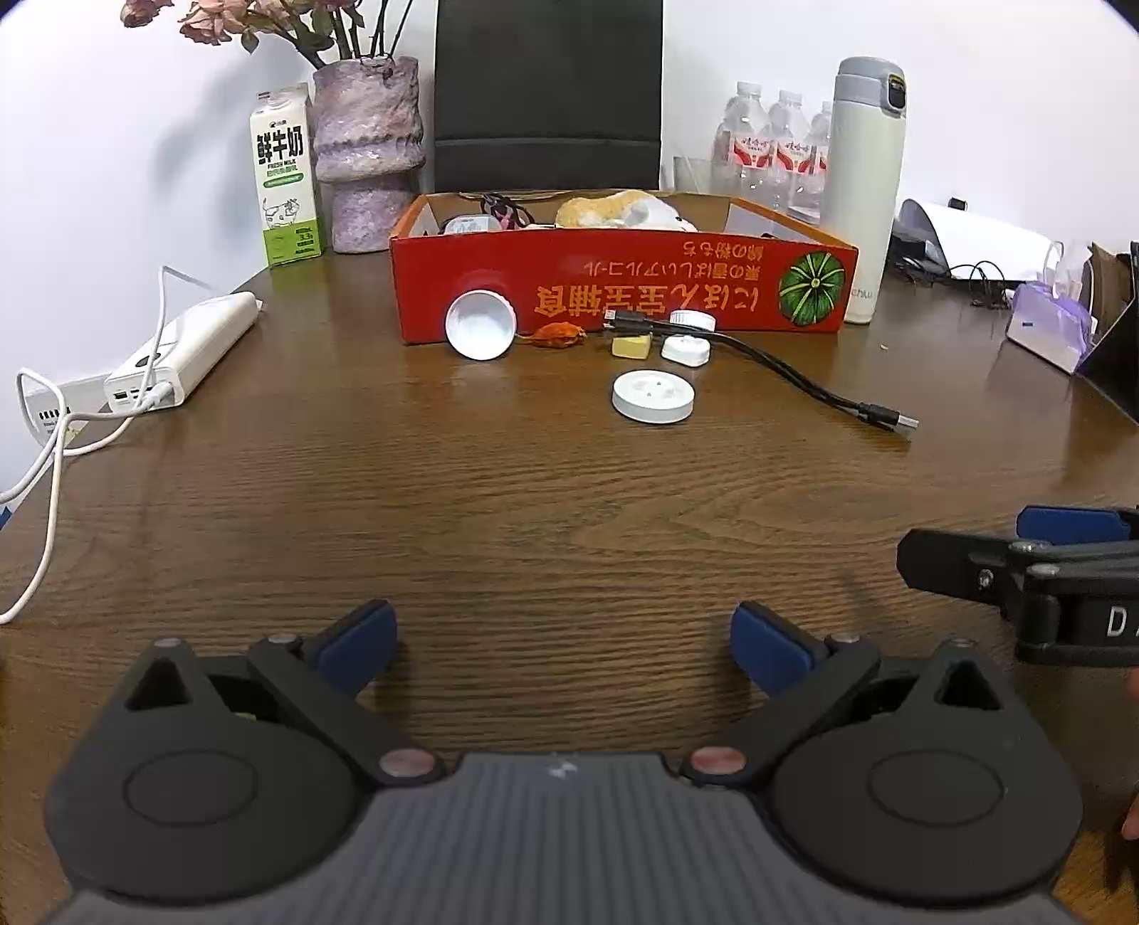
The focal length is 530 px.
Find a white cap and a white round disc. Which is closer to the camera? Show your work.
White cap: pixel (479, 326), depth ≈ 29.5 cm
White round disc: pixel (653, 397), depth ≈ 25.0 cm
Comparison: 25.0 < 29.5
Answer: white round disc
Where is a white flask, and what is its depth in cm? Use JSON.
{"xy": [862, 186], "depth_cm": 31.8}
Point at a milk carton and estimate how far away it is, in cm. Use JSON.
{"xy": [283, 178], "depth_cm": 48.9}
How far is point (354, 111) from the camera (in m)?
0.437
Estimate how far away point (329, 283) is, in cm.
45.4
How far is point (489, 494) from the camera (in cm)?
20.7
